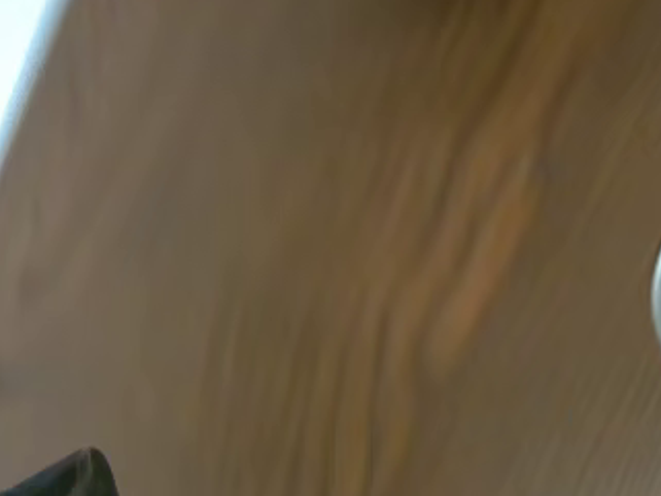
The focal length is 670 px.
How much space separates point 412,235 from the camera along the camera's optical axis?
330mm

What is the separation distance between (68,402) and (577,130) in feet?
1.156

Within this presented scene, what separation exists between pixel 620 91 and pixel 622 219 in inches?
2.23

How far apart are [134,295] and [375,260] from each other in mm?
165

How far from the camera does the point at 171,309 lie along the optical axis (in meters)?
0.410

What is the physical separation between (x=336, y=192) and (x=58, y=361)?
228 mm

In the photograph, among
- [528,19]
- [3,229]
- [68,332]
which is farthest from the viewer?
[3,229]

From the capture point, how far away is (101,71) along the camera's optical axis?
0.450 meters

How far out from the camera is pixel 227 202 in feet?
1.285

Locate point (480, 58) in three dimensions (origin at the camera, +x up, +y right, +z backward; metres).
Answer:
(0.091, 0.073, -0.315)

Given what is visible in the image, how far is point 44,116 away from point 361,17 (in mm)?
241

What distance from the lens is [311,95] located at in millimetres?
366

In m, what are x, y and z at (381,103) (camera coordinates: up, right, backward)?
(0.073, 0.027, -0.342)

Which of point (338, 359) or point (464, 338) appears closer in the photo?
point (464, 338)

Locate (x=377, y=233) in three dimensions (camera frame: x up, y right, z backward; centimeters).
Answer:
(0.7, 2.5, -34.0)

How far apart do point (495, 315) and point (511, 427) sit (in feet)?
0.170

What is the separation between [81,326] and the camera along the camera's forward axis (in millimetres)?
448

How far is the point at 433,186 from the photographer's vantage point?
0.325 metres

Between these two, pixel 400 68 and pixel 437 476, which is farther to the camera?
pixel 400 68

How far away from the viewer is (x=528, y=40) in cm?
30.3

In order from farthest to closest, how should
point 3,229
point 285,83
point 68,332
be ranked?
1. point 3,229
2. point 68,332
3. point 285,83

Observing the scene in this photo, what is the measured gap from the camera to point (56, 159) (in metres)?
0.468

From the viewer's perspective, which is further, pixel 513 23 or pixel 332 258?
pixel 332 258
